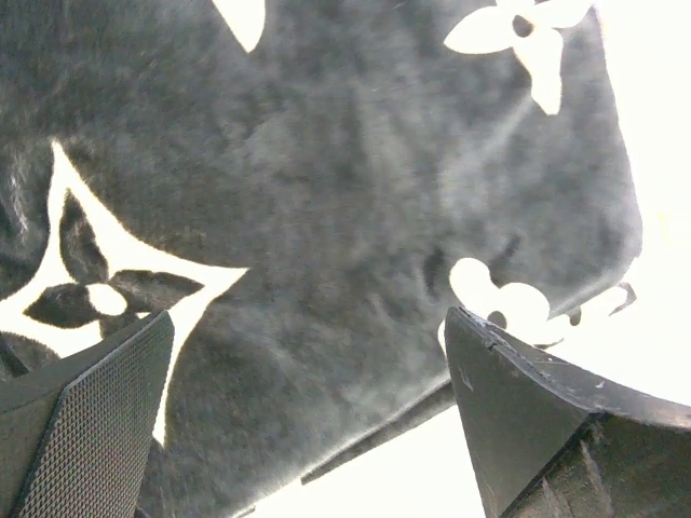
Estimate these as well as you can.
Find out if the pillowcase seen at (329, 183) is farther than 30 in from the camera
No
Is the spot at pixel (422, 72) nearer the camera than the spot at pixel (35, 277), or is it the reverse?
The spot at pixel (35, 277)
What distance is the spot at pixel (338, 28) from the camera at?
13.1 in
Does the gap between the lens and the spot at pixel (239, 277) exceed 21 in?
No
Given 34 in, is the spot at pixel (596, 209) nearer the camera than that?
Yes
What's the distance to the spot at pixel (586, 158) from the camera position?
16.8 in
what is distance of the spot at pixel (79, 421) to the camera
3.4 in
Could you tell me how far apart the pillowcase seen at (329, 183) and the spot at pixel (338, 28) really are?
4.6 in
